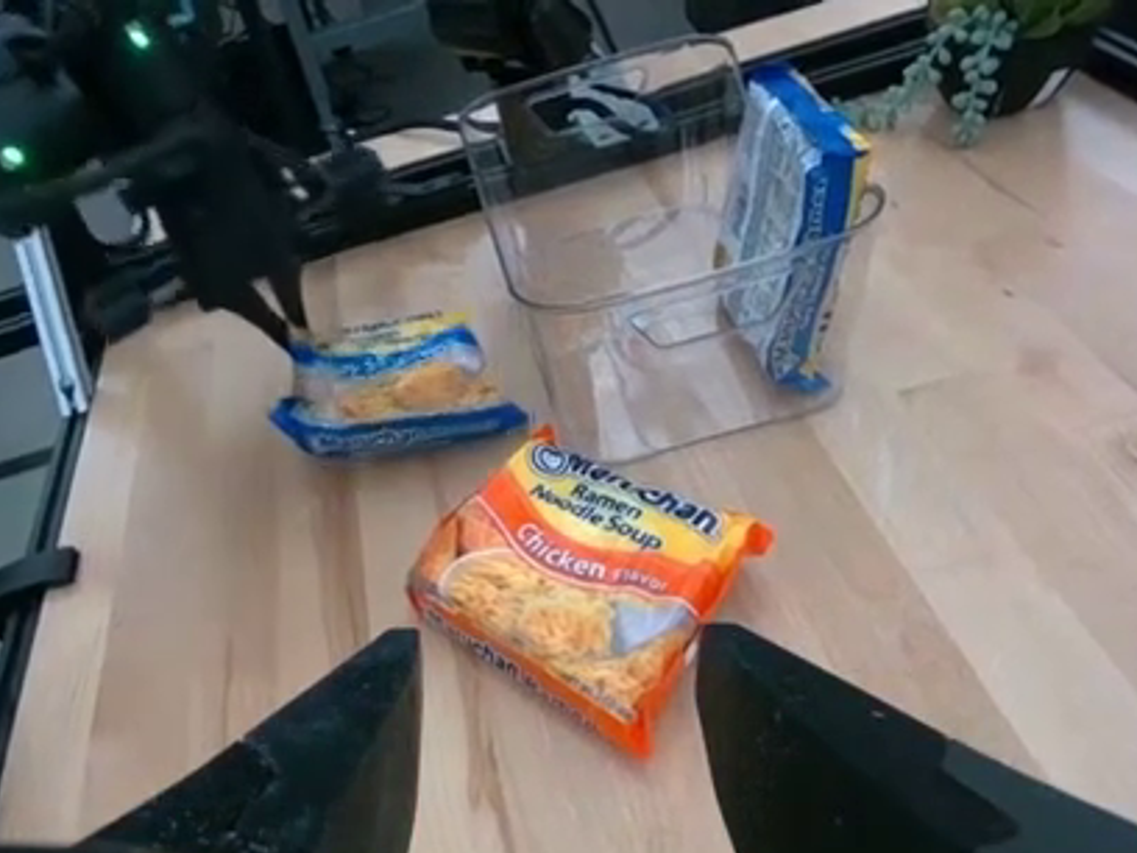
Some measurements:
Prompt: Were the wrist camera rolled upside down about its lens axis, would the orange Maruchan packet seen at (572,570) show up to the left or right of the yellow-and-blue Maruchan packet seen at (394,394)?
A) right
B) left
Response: B

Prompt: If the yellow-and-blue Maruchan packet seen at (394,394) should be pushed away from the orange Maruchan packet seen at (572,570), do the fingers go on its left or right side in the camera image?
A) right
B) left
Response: A

